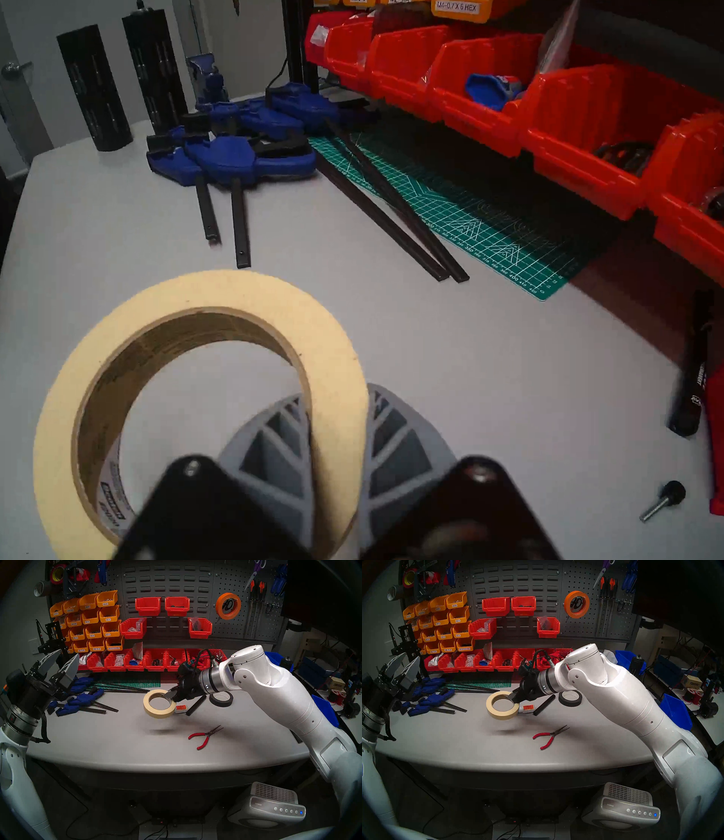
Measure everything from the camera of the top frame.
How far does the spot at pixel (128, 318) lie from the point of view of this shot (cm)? approx. 12.1 cm
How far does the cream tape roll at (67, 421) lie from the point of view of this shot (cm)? approx. 9.9 cm
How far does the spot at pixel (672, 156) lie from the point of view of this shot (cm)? approx. 19.0 cm
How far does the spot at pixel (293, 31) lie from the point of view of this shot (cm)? approx. 58.3 cm
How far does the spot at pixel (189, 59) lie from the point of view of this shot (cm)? approx. 65.1 cm
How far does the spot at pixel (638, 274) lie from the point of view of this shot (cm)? approx. 32.5 cm
